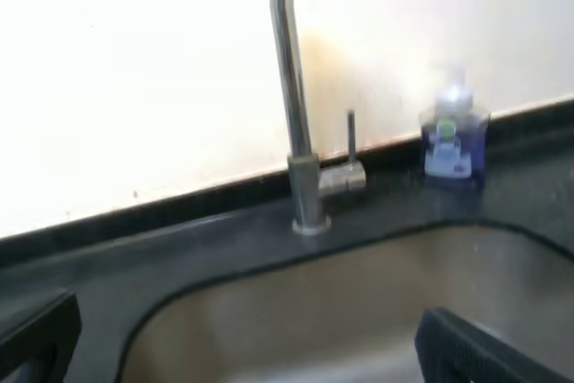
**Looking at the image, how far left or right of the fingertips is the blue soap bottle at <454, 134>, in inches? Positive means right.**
9.4

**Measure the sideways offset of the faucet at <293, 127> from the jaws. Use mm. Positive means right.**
43

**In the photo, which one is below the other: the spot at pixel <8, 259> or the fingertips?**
the fingertips

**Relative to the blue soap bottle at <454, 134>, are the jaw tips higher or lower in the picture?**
lower

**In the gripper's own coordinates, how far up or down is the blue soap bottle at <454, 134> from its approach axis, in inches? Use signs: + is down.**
2.2

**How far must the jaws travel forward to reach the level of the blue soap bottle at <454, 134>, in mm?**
330

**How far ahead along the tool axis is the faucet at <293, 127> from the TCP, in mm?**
295

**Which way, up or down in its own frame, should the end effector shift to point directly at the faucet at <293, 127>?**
down

